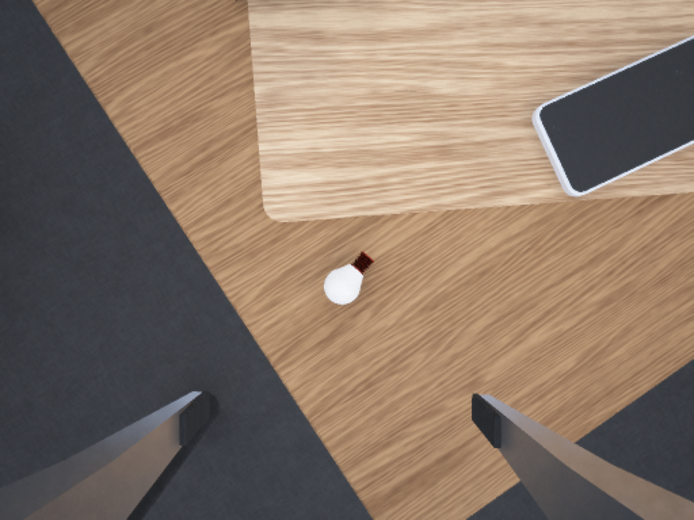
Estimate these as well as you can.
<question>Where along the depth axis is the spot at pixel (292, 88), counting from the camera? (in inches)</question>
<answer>About 11.1 in.</answer>
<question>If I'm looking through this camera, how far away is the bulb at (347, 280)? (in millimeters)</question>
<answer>About 261 mm.</answer>
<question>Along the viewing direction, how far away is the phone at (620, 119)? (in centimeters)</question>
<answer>About 28.6 cm.</answer>
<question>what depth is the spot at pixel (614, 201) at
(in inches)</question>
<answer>About 11.6 in.</answer>
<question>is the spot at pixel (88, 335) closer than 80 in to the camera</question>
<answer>Yep.</answer>
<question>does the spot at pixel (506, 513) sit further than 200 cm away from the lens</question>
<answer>Nope.</answer>
